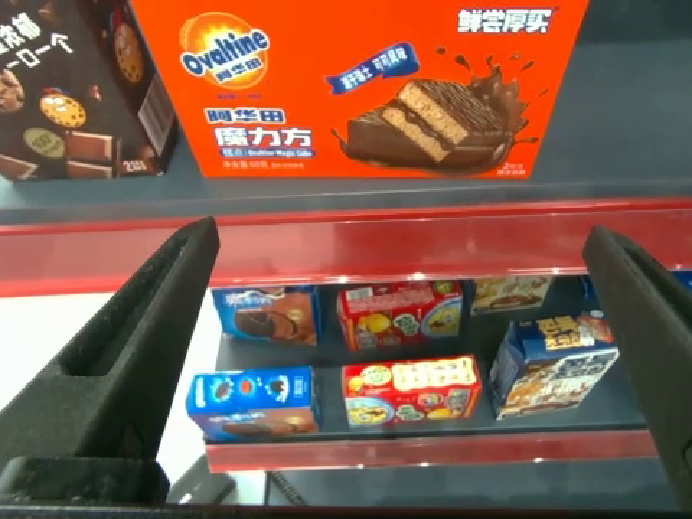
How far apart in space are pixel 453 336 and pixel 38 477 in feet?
1.799

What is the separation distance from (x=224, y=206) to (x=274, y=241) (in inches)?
1.16

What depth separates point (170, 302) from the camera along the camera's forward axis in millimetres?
99

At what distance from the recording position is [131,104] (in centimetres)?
21.5

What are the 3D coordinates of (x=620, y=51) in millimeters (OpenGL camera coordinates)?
(171, 129, -283)

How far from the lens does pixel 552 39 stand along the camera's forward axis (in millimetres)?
171

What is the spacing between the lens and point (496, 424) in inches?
20.10

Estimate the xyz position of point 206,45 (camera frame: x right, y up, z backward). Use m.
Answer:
(-0.054, 0.084, -0.186)

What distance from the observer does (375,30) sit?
0.576 feet

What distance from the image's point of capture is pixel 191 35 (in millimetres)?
183

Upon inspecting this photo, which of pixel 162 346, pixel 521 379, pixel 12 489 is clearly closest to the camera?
pixel 12 489

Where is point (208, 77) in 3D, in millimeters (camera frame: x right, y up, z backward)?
(-57, 76, -197)

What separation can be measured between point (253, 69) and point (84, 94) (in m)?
0.078

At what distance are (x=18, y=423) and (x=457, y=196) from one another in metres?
0.190

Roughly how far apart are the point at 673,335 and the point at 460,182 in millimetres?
147

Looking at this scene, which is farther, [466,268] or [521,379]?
[521,379]

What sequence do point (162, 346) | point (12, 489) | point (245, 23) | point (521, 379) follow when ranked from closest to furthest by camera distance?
1. point (12, 489)
2. point (162, 346)
3. point (245, 23)
4. point (521, 379)

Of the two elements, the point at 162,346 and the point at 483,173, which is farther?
the point at 483,173

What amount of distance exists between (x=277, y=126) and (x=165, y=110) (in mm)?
72

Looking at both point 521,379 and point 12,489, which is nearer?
point 12,489

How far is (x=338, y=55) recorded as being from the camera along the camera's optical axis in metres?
0.185

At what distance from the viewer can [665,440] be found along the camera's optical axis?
89mm

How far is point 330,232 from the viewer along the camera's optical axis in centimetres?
22.8
